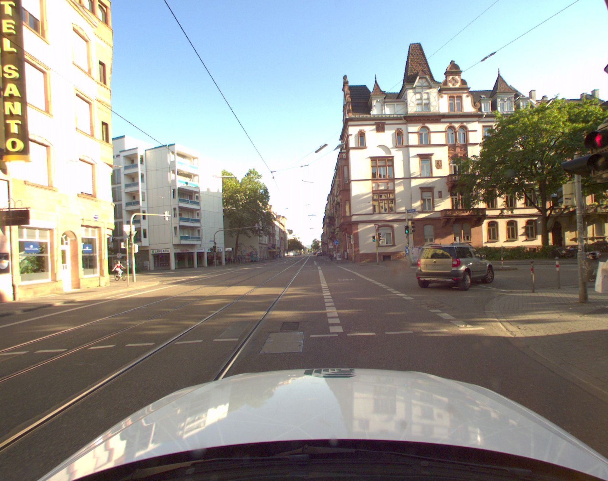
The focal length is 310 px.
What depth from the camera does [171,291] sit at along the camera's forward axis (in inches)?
595

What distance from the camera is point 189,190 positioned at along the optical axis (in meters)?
49.9

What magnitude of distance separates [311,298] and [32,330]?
7.04 m

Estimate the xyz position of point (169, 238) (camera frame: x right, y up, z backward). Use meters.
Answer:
(-19.56, 0.18, -47.18)

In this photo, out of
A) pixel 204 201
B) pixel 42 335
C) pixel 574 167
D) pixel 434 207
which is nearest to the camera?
pixel 574 167

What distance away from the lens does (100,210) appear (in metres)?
19.4

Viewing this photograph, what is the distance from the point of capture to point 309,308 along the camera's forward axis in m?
8.23

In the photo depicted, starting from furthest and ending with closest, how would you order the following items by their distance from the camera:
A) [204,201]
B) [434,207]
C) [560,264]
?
[204,201] → [434,207] → [560,264]

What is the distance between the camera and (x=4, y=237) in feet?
44.1

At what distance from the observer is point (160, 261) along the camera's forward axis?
1993 inches

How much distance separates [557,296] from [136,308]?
41.5 feet

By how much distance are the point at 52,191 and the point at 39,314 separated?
26.0 ft

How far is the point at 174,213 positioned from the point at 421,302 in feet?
151

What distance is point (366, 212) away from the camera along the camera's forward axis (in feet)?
119

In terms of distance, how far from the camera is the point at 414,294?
979 centimetres

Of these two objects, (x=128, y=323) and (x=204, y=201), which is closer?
(x=128, y=323)

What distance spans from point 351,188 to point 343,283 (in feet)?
79.6

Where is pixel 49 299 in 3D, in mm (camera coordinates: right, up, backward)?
(-10792, -2510, -13990)

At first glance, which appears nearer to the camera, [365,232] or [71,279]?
[71,279]

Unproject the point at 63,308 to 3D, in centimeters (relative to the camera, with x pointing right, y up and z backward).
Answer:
(-853, -242, -1166)

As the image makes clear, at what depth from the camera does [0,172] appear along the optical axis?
43.9ft

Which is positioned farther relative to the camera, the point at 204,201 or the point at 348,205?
the point at 204,201

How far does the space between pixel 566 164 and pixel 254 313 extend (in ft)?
22.5
